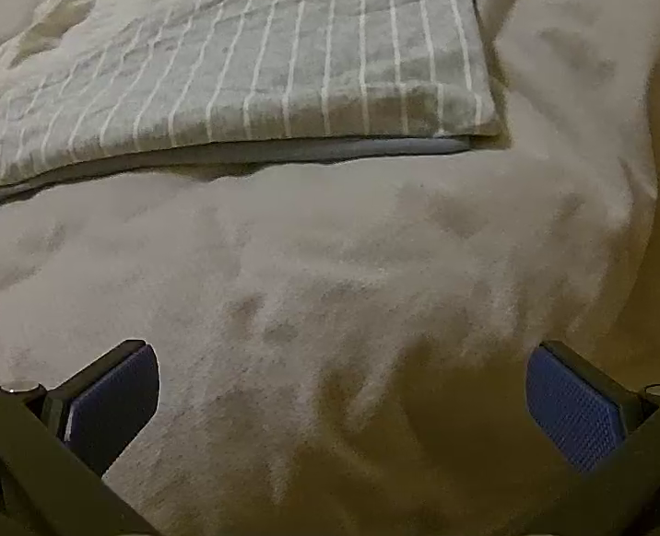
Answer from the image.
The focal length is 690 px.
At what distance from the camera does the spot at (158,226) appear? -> 31.1 cm
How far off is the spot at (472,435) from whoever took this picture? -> 29.0 cm
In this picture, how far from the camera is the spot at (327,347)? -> 26.7 cm
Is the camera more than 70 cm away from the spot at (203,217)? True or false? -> False
